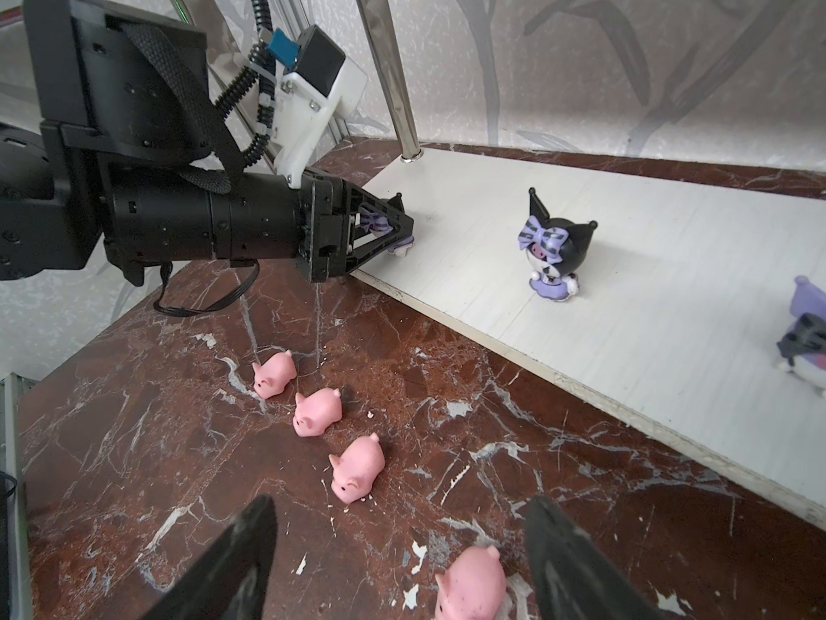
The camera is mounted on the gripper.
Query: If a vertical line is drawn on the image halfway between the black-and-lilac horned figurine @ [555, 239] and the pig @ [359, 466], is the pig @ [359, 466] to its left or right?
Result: left
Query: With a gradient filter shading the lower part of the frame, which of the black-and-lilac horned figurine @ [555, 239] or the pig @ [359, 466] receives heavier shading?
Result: the pig
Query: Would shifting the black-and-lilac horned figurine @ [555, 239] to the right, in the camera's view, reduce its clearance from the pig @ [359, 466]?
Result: no
